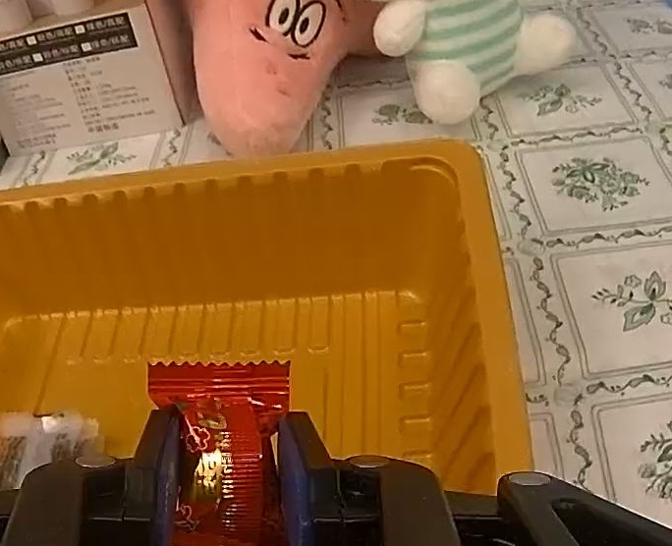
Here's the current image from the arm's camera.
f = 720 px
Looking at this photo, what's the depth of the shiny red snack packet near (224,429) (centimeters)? 13.6 centimeters.
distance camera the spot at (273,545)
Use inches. 4.9 inches.
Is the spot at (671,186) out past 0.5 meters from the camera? No.
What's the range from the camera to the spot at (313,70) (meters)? 0.425 meters.
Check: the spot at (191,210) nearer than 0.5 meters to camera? Yes.
